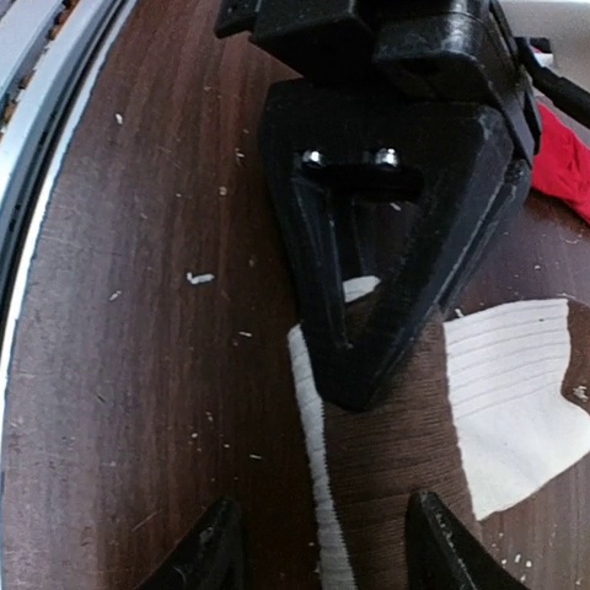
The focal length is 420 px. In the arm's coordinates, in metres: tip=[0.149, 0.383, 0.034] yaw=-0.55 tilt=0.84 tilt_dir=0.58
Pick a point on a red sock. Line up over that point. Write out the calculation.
Red sock: pixel (567, 171)
Where the gripper would land: (291, 501)
Offset right in the image ≈ 0.173 m
Offset up in the image ≈ 0.162 m
Image right, in the arm's axes = (cos(yaw), sin(yaw)) = (cos(-0.55), sin(-0.55)) = (0.853, -0.523)
Image up, in the arm's axes = (-sin(yaw), cos(yaw)) = (0.523, 0.853)
Move = offset right × image right + offset up × image up = 0.173 × (0.853, -0.523) + 0.162 × (0.523, 0.853) = (0.232, 0.048) m
New position = tip + move = (0.149, 0.383) + (0.232, 0.048) = (0.381, 0.431) m
Length of the move = √(0.232² + 0.048²) = 0.237 m
Lined up before moving (within 0.02 m)? 0.237 ≥ 0.02, so no
